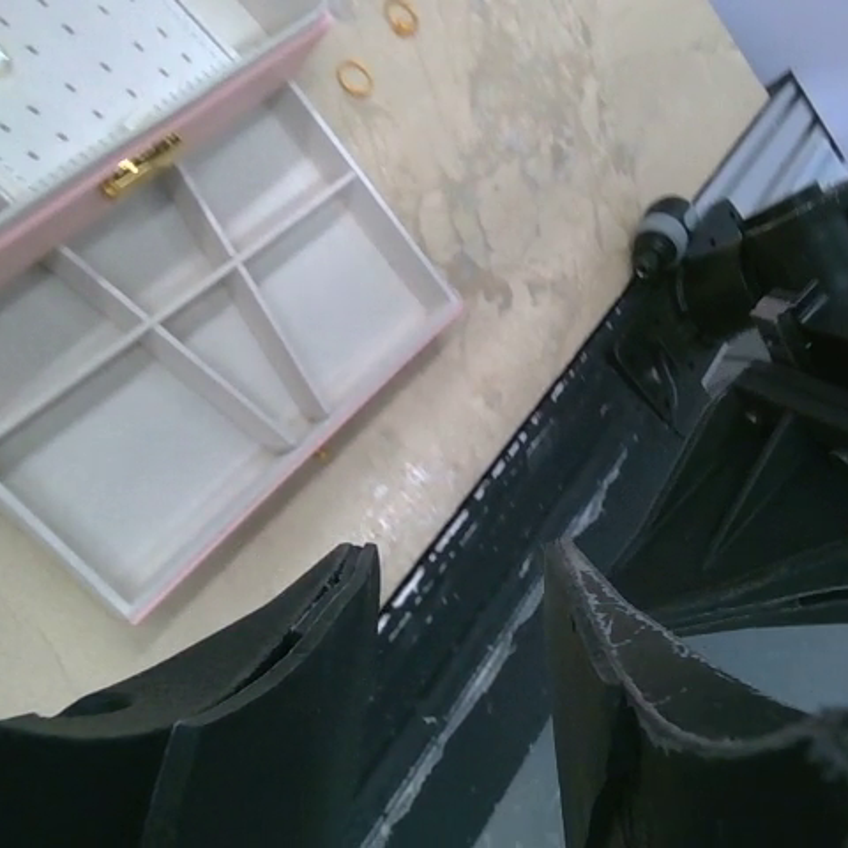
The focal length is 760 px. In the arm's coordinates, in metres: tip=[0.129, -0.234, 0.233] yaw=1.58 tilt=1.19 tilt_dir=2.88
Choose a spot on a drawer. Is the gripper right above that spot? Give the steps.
Drawer: pixel (147, 380)
Spot straight below the gripper: (190, 605)
Offset right in the picture ≈ -0.030 m
Offset up in the picture ≈ 0.093 m
Picture right, in the arm's axes = (cos(yaw), sin(yaw)) = (cos(1.58), sin(1.58)) = (-0.009, 1.000)
Picture up, in the arm's axes = (-sin(yaw), cos(yaw)) = (-1.000, -0.009)
Move = offset right × picture right + offset up × picture up = -0.030 × (-0.009, 1.000) + 0.093 × (-1.000, -0.009) = (-0.093, -0.031) m
Goal = tip + move = (0.129, -0.234) + (-0.093, -0.031) = (0.036, -0.265) m
Length of the move = √((-0.093)² + (-0.031)²) = 0.098 m
Lined up (within 0.02 m)? 0.098 ≥ 0.02, so no
